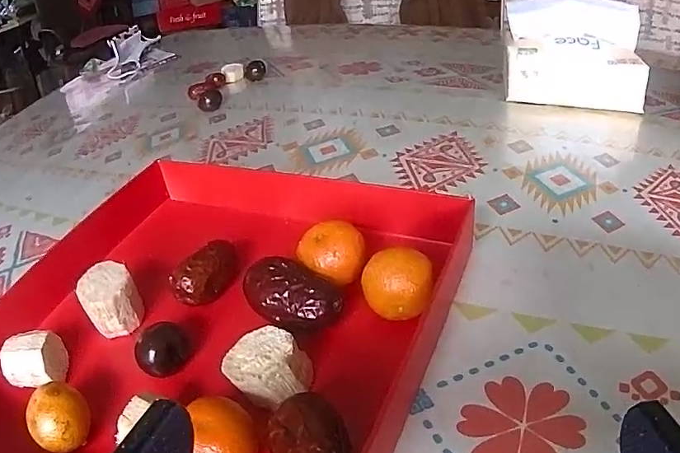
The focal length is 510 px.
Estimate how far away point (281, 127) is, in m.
0.45
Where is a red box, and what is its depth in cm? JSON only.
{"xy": [178, 14], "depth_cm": 239.1}
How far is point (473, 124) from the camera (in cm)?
43.2
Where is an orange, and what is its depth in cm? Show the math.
Location: (398, 274)
Edge pixels: (396, 247), (396, 320)
Span in pixels = 320 − 247 = 73 px
Actual span ≈ 3.4 cm
Depth = focal length × actual span / span in pixels = 510 × 3.4 / 73 = 23.8 cm
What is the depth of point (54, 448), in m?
0.17
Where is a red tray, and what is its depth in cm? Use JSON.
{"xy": [370, 363], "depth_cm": 22.9}
